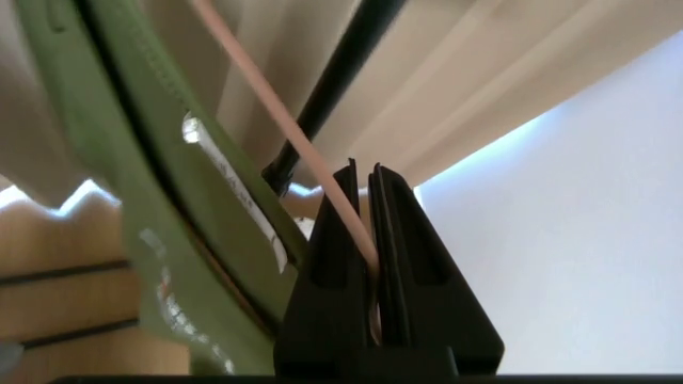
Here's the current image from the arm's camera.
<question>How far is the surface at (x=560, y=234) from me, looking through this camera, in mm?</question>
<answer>880 millimeters</answer>
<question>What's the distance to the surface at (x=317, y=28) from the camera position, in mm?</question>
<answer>597 millimeters</answer>
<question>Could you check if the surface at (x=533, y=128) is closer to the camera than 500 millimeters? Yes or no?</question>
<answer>No</answer>
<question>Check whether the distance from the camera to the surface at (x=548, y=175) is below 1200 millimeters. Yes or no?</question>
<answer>Yes</answer>
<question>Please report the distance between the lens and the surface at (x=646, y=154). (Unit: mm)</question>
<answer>715 millimeters</answer>
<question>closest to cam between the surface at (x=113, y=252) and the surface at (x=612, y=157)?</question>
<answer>The surface at (x=612, y=157)</answer>
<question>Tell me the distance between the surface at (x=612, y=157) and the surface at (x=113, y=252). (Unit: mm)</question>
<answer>1250 millimeters</answer>
